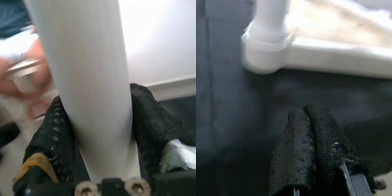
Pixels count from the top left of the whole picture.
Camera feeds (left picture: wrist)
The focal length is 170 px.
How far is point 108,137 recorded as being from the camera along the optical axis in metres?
0.071

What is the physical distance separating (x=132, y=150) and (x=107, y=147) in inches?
0.63

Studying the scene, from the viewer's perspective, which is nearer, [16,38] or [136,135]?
[136,135]

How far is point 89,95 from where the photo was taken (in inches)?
2.37

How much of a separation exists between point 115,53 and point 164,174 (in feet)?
0.162

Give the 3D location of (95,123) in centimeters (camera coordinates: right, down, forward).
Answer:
(-0.1, 1.0, 6.6)

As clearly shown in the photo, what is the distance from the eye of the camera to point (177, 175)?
0.213 feet

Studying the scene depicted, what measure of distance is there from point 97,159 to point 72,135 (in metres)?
0.019

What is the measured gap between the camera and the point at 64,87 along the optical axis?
0.062m

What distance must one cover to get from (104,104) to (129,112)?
0.015 meters

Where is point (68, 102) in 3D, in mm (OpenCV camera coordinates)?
(-12, 2, 65)

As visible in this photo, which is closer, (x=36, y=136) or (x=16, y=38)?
(x=36, y=136)

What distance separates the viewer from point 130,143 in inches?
3.14

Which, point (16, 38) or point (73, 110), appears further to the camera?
point (16, 38)

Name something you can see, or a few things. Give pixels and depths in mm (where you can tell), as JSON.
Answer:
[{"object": "blurred person", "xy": [9, 56]}, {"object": "leg", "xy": [86, 81], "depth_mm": 58}]

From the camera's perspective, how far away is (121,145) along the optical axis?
0.077m

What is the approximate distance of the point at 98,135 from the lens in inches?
2.76

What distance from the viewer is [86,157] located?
85 millimetres
